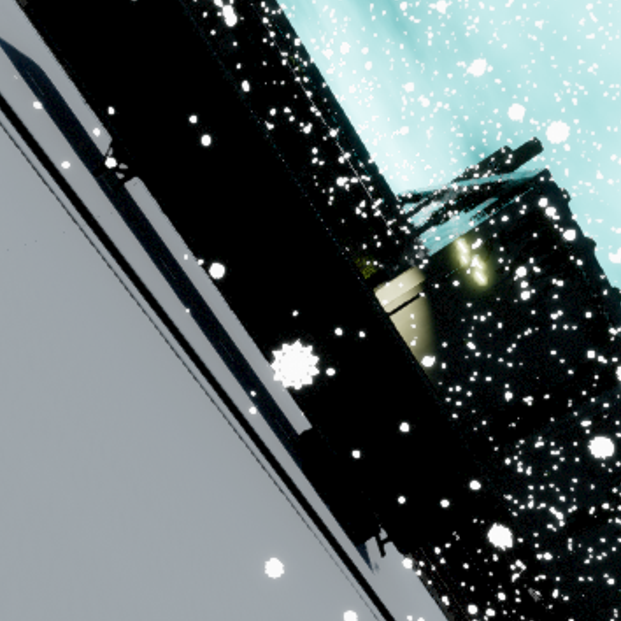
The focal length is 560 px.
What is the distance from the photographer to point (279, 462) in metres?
12.1

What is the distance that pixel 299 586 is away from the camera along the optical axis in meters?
9.19

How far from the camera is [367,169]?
4147 centimetres

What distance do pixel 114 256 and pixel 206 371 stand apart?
2932 millimetres

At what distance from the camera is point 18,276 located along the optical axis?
6680 mm

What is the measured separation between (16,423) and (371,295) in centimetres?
944

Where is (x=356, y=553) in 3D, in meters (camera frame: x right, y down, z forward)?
(1.11, 6.09, 13.76)

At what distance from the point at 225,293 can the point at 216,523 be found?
20.9ft

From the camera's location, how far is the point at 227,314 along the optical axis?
61.5ft

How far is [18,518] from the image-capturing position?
403cm

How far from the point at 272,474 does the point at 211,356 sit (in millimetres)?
2911

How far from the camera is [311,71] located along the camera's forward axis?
40165 mm

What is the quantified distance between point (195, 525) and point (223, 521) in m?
1.04

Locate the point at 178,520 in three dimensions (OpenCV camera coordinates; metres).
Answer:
(-1.66, 2.62, 6.59)

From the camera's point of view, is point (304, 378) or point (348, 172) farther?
point (348, 172)

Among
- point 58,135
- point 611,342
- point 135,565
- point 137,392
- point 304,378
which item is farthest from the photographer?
point 611,342

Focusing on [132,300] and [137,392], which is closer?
[137,392]

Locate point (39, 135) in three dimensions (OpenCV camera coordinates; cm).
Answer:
(-513, -327, 1033)

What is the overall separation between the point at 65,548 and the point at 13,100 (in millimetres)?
8935

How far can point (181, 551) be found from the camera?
20.2ft

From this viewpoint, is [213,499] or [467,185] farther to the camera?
[467,185]

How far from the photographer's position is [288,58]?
133 ft

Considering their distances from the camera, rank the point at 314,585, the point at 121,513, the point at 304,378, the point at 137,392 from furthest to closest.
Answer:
the point at 314,585
the point at 137,392
the point at 121,513
the point at 304,378
